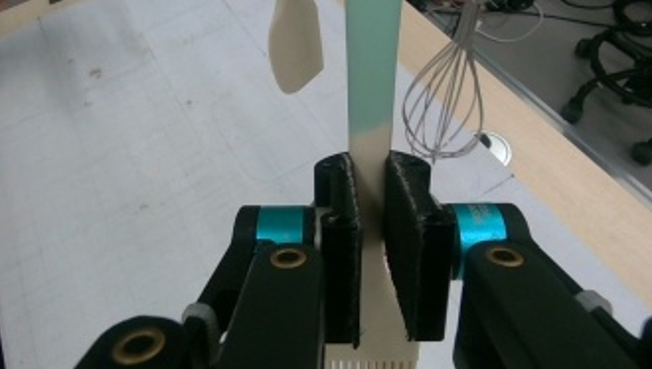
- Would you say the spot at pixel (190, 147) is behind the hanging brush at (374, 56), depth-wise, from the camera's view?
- Yes
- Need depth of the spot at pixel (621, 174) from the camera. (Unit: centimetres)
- Somewhere near 112 cm.
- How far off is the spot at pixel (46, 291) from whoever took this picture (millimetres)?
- Depth: 422 mm.
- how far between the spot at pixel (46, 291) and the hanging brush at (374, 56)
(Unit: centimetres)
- It comes to 46 cm.
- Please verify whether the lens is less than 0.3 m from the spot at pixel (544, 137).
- No
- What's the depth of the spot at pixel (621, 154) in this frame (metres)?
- Around 1.15 m.
